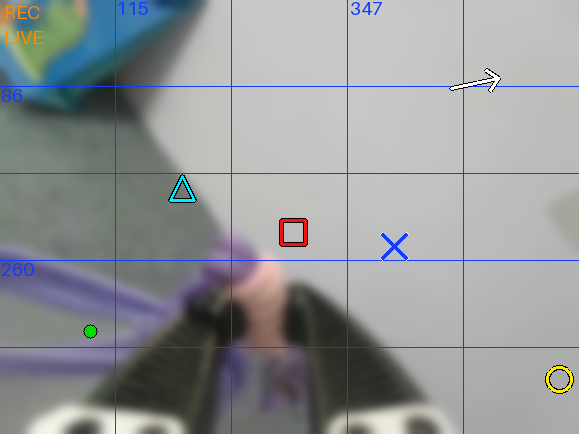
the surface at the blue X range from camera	19.6 inches
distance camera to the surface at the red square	22.5 inches
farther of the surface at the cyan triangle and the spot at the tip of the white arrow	the surface at the cyan triangle
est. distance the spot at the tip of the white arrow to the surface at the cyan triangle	17.5 inches
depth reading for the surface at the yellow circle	17.2 inches
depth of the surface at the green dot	16.4 inches
